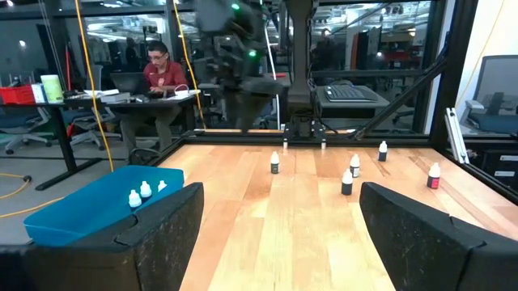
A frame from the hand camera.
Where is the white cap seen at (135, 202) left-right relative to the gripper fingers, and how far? 209 mm left to line up with the white cap seen at (135, 202).
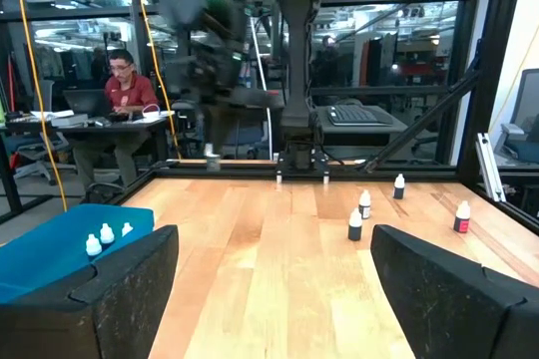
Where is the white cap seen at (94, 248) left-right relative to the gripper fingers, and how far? 209 mm left to line up with the white cap seen at (94, 248).
